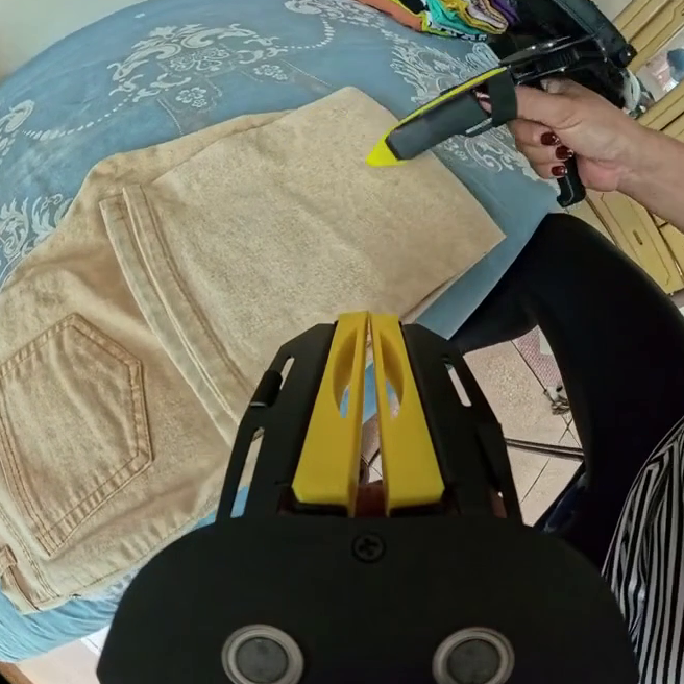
The image puts pixel (x=325, y=222) at a depth of 24.5 centimetres.
Of pixel (x=364, y=114) and pixel (x=536, y=416), the more distant from the viewpoint is pixel (x=536, y=416).
Pixel (x=364, y=114) and pixel (x=205, y=415) sit about 36.2 centimetres from each other.
Pixel (x=137, y=338) is at a depth of 19.5 centimetres.
The range from the camera to pixel (x=205, y=415) is 19.2 centimetres.
In camera coordinates, pixel (x=496, y=237) has a depth of 27.6 centimetres.
Pixel (x=180, y=488) sits 17.2 centimetres from the camera.
Measured point to point, pixel (x=536, y=416) and pixel (x=496, y=237) are 95.6 centimetres apart.
